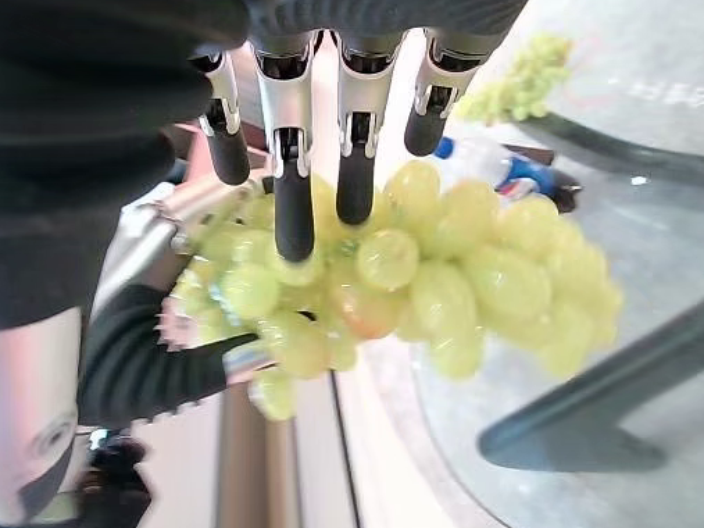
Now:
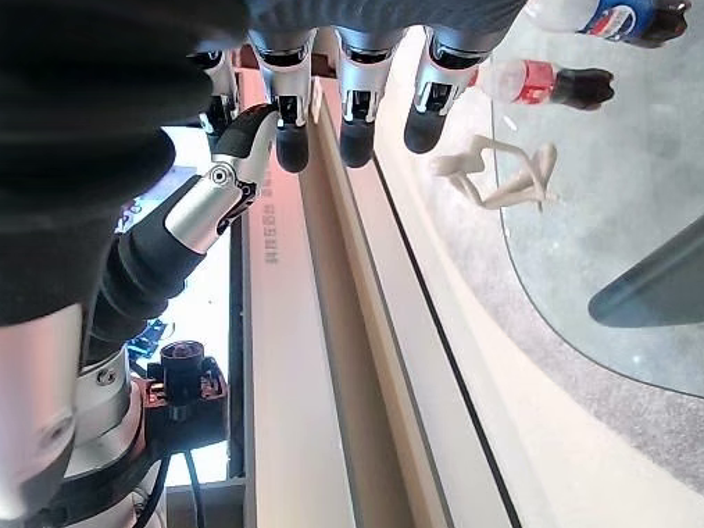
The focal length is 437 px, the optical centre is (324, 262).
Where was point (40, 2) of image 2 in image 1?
on the gripper
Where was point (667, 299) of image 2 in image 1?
[548, 442]
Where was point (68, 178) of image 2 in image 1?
on the gripper
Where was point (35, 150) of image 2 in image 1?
on the gripper
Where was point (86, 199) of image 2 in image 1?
on the gripper
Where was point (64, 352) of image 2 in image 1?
on the gripper
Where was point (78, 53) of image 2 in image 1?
on the gripper
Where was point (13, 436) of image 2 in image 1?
on the gripper
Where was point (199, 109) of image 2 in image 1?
on the gripper
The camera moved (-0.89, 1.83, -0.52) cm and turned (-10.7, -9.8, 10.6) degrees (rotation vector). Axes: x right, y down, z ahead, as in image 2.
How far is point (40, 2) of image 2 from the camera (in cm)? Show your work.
In image 1: it moves with the camera, so can't triangulate
Depth by eye ≈ 4.2 cm
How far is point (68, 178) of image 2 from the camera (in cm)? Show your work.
In image 1: it moves with the camera, so can't triangulate
Depth by eye ≈ 5.4 cm
